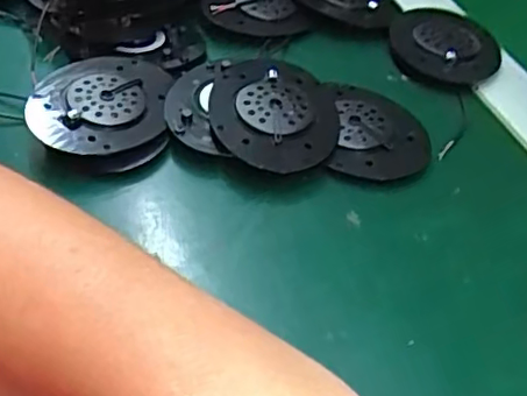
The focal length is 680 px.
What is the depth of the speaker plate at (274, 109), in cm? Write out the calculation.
Opposite edges: (208, 116), (338, 116)
Actual size ≈ 6.9 cm
Size in pixels = 338 − 208 = 130 px
Depth = focal length × actual size ÷ size in pixels = 680 × 6.9 ÷ 130 = 36.1 cm
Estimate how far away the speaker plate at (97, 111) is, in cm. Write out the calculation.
Opposite edges: (24, 105), (163, 105)
Actual size ≈ 7.3 cm
Size in pixels = 163 − 24 = 139 px
Depth = focal length × actual size ÷ size in pixels = 680 × 7.3 ÷ 139 = 35.7 cm
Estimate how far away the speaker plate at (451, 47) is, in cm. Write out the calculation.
Opposite edges: (388, 38), (501, 57)
Actual size ≈ 7.3 cm
Size in pixels = √((501 − 388)² + (57 − 38)²) = 115 px
Depth = focal length × actual size ÷ size in pixels = 680 × 7.3 ÷ 115 = 43.2 cm
